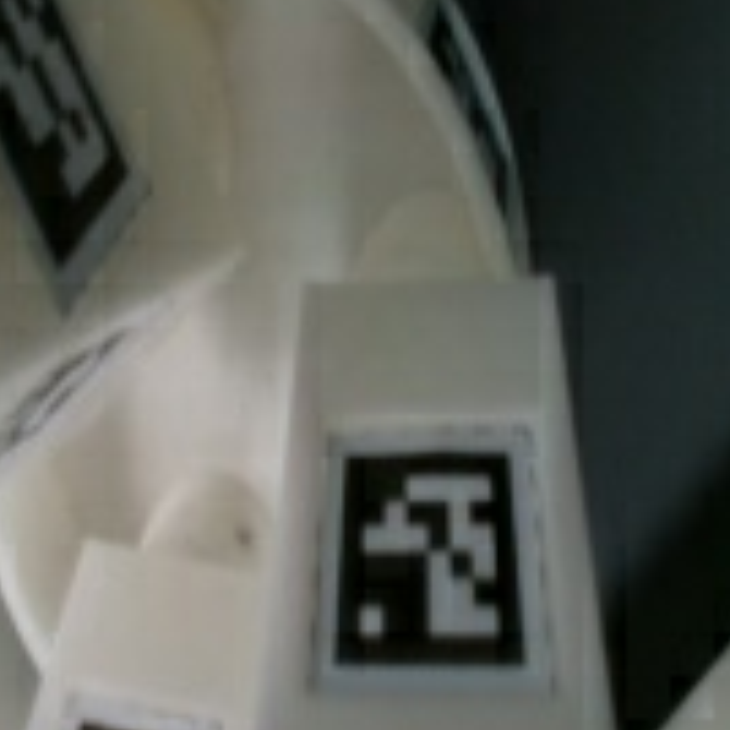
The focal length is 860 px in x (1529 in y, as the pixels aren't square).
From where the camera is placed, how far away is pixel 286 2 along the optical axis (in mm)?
130

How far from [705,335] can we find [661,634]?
3.8 centimetres

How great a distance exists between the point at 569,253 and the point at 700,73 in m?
0.028

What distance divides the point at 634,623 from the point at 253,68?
0.330ft

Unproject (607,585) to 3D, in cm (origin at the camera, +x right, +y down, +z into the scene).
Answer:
(5.0, 2.5, 17.4)

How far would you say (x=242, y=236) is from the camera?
0.137 metres

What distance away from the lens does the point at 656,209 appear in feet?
0.506

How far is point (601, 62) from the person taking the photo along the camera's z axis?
5.91 inches

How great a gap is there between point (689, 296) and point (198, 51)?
9.0cm

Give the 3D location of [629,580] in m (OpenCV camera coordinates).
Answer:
(0.054, 0.025, 0.173)

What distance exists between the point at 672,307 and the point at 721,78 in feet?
0.079

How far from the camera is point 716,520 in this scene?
16.6 centimetres

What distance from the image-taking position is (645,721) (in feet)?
0.592

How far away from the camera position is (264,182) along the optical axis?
0.136 m

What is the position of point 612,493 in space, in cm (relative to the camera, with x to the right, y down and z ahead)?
(4.9, 1.4, 16.9)

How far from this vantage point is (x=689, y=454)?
0.164 meters

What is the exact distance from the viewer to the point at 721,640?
17.2 centimetres
